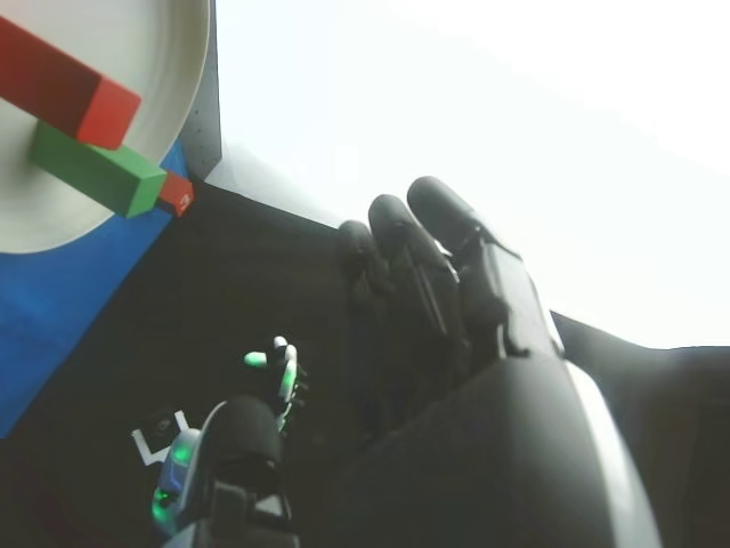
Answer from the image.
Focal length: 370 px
Depth of point 69,22 from the viewer? [inches] Approx. 7.4 inches
Depth of point 122,45 from the viewer? [inches] Approx. 9.0 inches
Give the depth of point 41,150 relative to the camera. [inches] Approx. 8.1 inches
depth of point 45,140
[inches] Approx. 8.0 inches
Estimate depth: point 55,87. [inches] Approx. 5.8 inches
what is distance between point 122,45 and point 88,185
[inches] Approx. 3.7 inches
